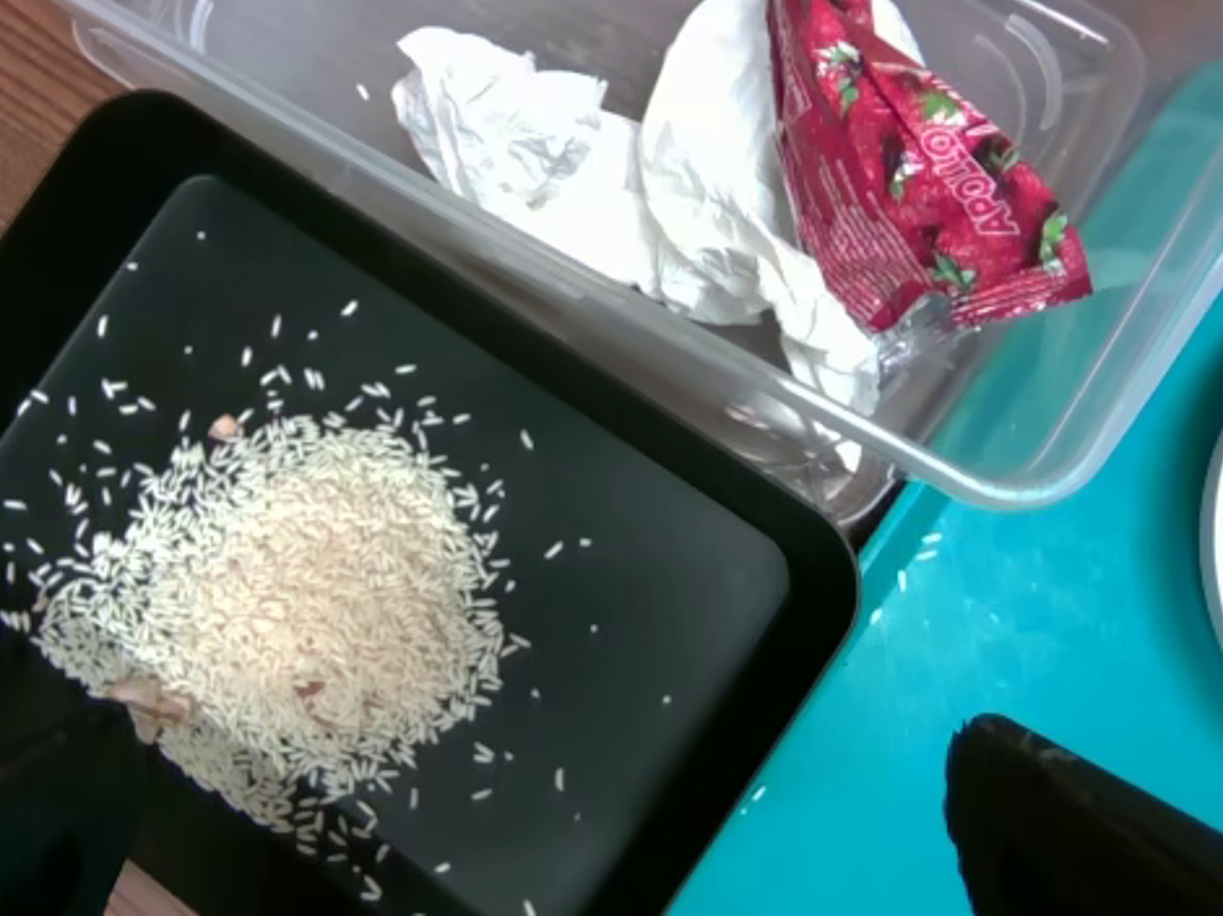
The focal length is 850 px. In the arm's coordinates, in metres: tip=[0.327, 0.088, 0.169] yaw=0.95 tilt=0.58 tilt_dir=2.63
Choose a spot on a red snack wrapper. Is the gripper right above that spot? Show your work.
Red snack wrapper: pixel (930, 214)
Going straight down, the gripper lands at: (583, 625)
Offset right in the picture ≈ 0.087 m
Offset up in the picture ≈ 0.107 m
Picture right, in the arm's axes = (cos(yaw), sin(yaw)) = (cos(0.95), sin(0.95)) = (0.582, 0.813)
Picture up, in the arm's axes = (-sin(yaw), cos(yaw)) = (-0.813, 0.582)
Move = offset right × picture right + offset up × picture up = 0.087 × (0.582, 0.813) + 0.107 × (-0.813, 0.582) = (-0.036, 0.133) m
Goal = tip + move = (0.327, 0.088) + (-0.036, 0.133) = (0.291, 0.221) m
Distance to move = √((-0.036)² + 0.133²) = 0.138 m
Lined up (within 0.02 m)? 0.138 ≥ 0.02, so no
